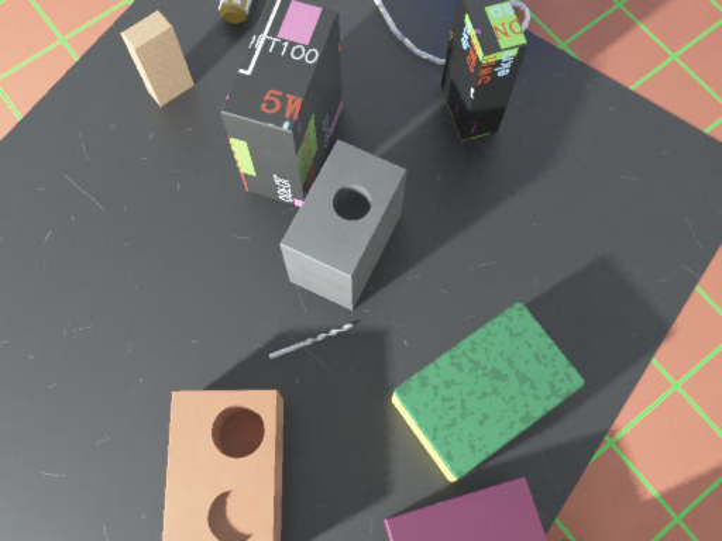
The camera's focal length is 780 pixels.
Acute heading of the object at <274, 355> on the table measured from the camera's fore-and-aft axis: 68°
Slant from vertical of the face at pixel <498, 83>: 0°
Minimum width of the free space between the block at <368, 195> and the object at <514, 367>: 2 in
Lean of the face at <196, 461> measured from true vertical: 90°
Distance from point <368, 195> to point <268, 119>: 3 in
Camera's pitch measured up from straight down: 18°
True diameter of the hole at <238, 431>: 1 in
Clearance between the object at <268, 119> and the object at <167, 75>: 2 in
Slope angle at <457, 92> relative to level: 90°
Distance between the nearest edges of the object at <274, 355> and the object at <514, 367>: 2 in
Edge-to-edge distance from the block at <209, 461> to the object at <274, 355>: 1 in
